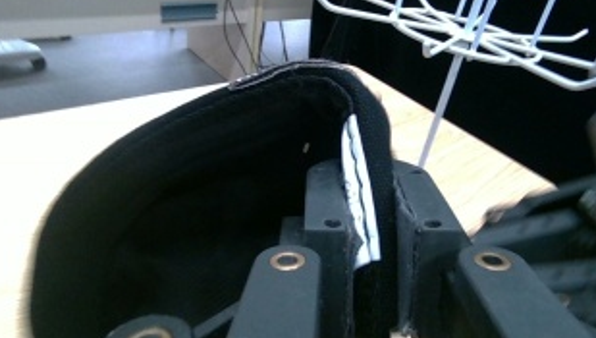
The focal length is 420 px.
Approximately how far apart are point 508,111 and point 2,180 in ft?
3.724

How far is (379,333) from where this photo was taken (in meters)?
0.081

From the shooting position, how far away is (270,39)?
6.216ft

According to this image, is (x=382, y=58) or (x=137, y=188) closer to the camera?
(x=137, y=188)

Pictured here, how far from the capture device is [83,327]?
0.126 meters

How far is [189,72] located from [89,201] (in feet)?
6.194

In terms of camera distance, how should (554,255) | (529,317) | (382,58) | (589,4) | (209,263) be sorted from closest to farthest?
(529,317)
(209,263)
(554,255)
(589,4)
(382,58)

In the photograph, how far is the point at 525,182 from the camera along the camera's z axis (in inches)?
20.11

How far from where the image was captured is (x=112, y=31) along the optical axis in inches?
55.00

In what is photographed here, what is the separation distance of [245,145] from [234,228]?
33 mm

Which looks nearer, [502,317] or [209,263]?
[502,317]

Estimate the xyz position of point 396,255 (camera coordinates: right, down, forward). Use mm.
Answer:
(20, 18, 86)

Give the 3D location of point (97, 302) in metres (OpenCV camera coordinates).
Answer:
(-0.060, 0.040, 0.128)

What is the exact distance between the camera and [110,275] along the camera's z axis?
0.420 feet

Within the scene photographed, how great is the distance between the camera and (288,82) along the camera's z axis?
0.363ft

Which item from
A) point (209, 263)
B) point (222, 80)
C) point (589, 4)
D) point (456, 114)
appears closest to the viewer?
point (209, 263)

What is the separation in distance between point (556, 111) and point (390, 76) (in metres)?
0.547

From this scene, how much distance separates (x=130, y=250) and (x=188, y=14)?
154.1cm

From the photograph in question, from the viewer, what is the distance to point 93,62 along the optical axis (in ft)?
6.009

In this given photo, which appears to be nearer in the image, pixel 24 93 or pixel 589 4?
pixel 589 4

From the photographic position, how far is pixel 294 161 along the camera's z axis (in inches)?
4.92

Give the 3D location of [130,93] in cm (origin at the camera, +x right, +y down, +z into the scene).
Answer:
(-64.9, -29.2, 166.2)
